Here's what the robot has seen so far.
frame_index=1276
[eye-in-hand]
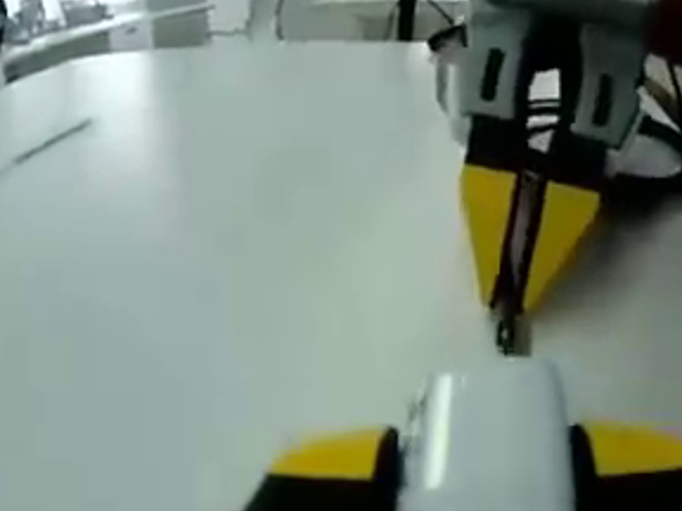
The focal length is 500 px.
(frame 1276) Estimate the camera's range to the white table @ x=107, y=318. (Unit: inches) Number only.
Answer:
7.8
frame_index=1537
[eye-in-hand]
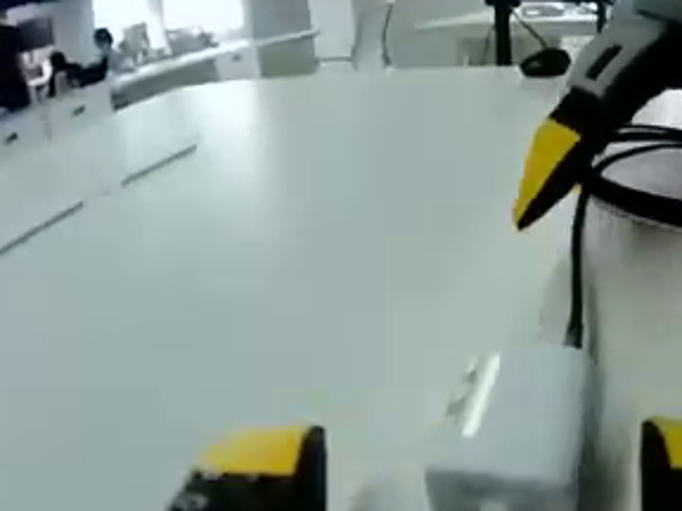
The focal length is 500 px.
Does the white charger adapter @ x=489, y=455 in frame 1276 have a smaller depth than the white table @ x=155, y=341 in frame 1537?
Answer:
yes
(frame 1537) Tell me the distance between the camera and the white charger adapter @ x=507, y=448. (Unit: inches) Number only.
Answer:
3.9
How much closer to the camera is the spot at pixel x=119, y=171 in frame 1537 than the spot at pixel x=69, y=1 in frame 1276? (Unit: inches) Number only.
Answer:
113.5
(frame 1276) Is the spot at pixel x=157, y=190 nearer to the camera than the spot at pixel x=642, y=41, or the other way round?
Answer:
spot at pixel x=642, y=41
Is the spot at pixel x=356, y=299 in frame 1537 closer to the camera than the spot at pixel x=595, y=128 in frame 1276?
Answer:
no
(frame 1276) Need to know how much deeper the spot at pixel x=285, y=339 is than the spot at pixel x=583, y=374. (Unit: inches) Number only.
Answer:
1.3
